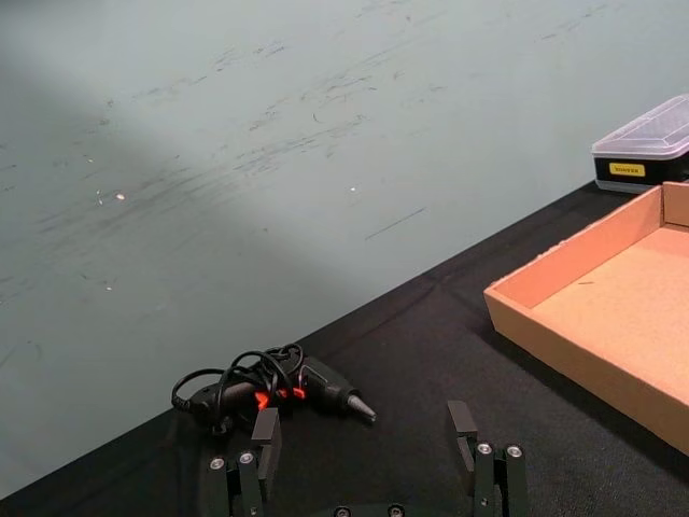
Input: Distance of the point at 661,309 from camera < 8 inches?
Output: No.
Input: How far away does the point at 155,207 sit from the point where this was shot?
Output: The point at 155,207 sits about 61.6 centimeters away.
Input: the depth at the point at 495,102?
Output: Around 73.0 centimeters.
